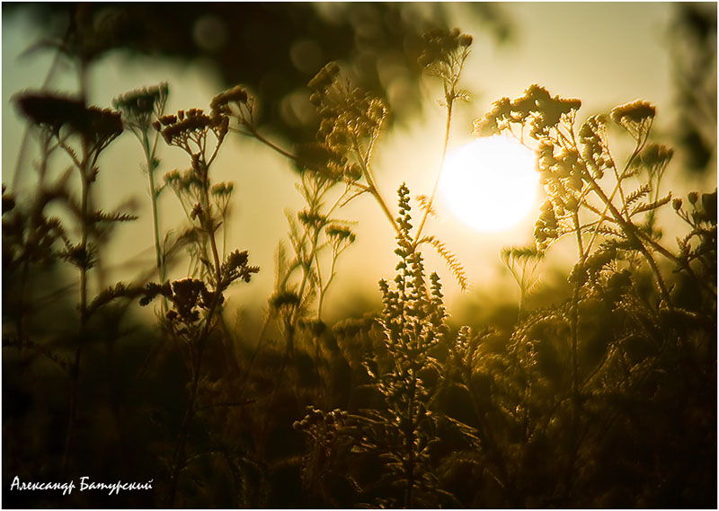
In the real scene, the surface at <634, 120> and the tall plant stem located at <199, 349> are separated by 360 mm, point to point.
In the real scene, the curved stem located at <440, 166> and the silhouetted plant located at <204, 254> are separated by 196 mm, point to point.
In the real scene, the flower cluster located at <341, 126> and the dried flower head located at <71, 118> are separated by 200 mm, point to point.
